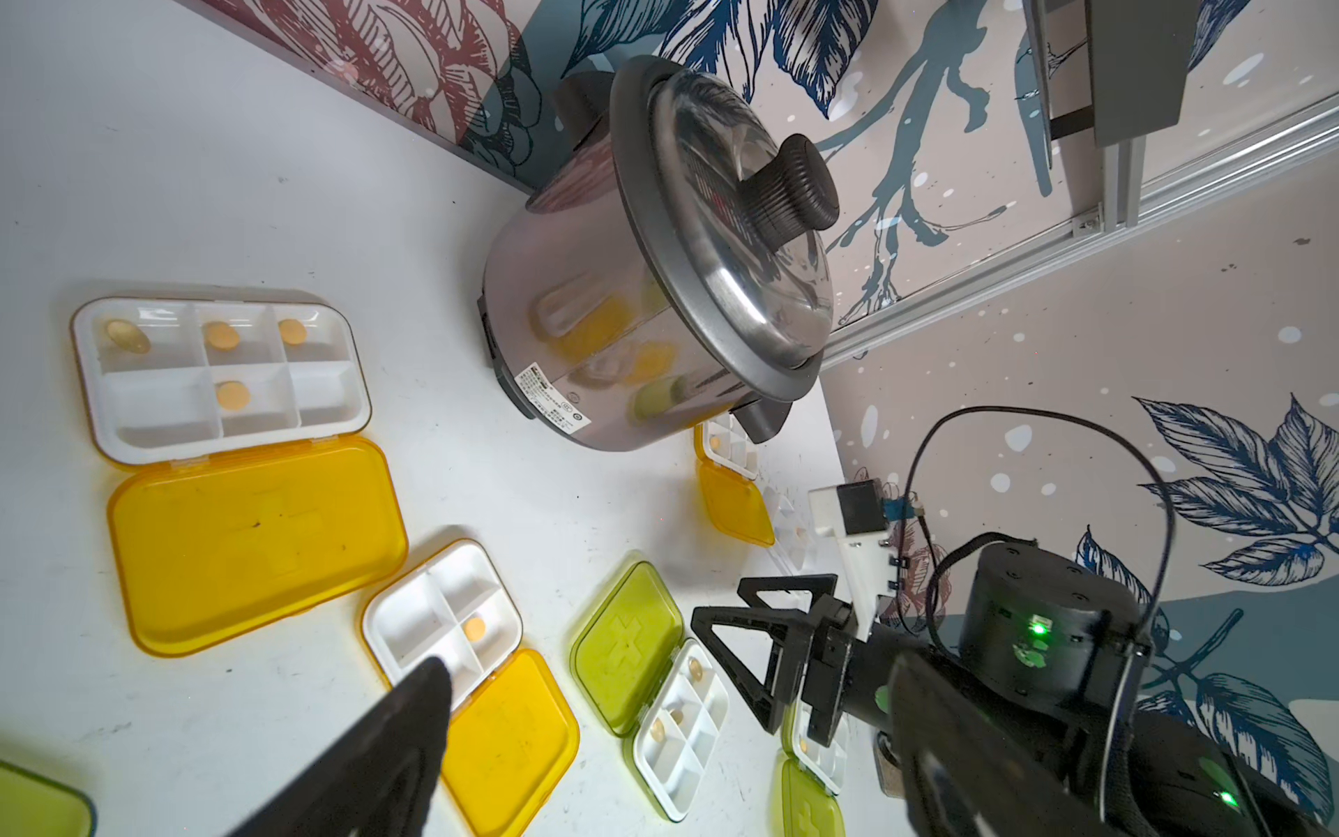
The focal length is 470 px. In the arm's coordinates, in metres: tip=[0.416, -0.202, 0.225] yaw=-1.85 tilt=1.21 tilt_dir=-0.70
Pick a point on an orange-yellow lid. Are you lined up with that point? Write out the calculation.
Orange-yellow lid: at (513, 736)
Going straight down, the gripper lands at: (334, 698)
Gap right in the picture ~ 0.095 m
Gap up in the picture ~ -0.016 m
Picture right, in the arm's axes = (cos(yaw), sin(yaw)) = (cos(-1.85), sin(-1.85)) = (-0.276, -0.961)
Picture up, in the arm's axes = (-sin(yaw), cos(yaw)) = (0.961, -0.276)
Move = gap right * picture right + gap up * picture up = 0.095 * (-0.276, -0.961) + (-0.016) * (0.961, -0.276) = (-0.042, -0.087) m
Goal = tip + move = (0.416, -0.202) + (-0.042, -0.087) = (0.374, -0.289) m
Distance to move = sqrt((-0.042)**2 + (-0.087)**2) = 0.097 m
Lined up (within 0.02 m)? 0.097 >= 0.02, so no
